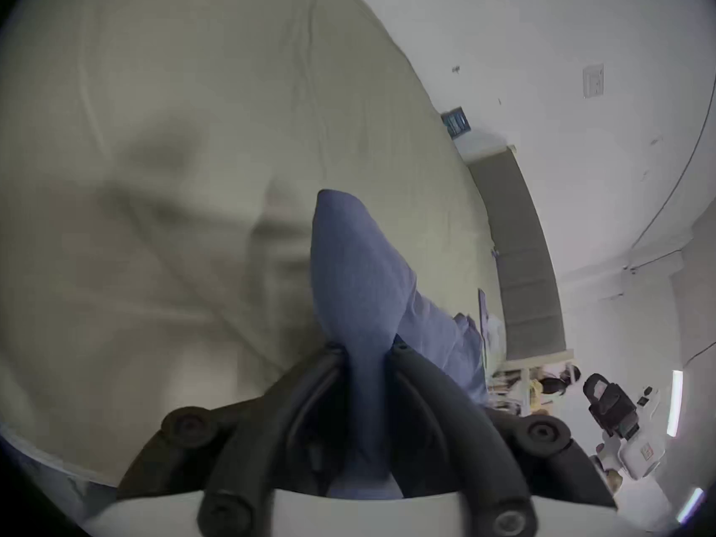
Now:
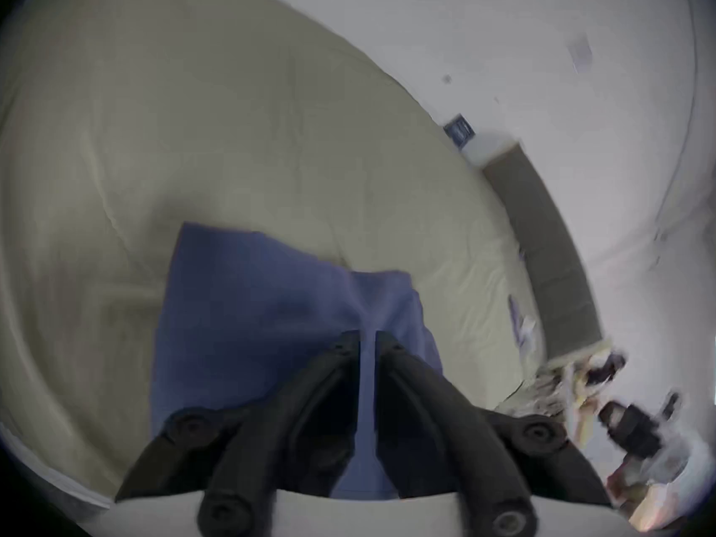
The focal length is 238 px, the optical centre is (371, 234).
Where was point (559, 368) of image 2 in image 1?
[517, 370]
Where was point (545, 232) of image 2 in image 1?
[521, 237]
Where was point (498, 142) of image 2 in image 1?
[491, 143]
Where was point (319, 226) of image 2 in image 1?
[309, 152]
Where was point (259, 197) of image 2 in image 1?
[252, 104]
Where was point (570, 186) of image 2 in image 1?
[552, 202]
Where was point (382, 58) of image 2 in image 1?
[397, 33]
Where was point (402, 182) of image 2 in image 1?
[397, 145]
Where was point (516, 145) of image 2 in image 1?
[508, 150]
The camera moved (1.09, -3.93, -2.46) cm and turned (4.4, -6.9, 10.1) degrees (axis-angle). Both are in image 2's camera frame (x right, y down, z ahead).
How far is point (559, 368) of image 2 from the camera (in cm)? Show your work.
In image 1: (517, 370)
Lens distortion: too large to triangulate
Depth ≈ 69.0 cm
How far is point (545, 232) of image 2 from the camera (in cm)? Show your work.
In image 1: (521, 237)
Lens distortion: too large to triangulate
Depth ≈ 93.3 cm
